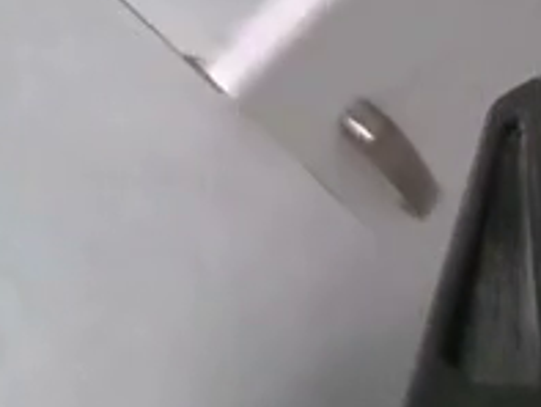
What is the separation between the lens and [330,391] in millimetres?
1083

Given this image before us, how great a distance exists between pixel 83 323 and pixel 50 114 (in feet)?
0.915

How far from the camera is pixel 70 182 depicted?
4.085 ft

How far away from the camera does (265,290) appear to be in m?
1.129

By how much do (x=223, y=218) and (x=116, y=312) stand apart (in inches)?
6.86

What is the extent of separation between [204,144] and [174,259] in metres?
0.147

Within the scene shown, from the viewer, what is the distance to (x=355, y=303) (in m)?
1.086

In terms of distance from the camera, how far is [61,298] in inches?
48.10

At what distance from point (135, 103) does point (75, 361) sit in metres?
0.330

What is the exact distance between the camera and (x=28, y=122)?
1.286 metres

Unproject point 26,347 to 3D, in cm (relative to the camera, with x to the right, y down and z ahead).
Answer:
(-28.9, 17.6, 122.9)

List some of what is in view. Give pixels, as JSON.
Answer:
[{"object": "handle", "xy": [380, 158]}]

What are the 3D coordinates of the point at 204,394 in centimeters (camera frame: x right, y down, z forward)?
(-7.2, 22.6, 113.7)

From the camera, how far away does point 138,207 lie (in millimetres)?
1204

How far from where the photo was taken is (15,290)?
1.246 meters
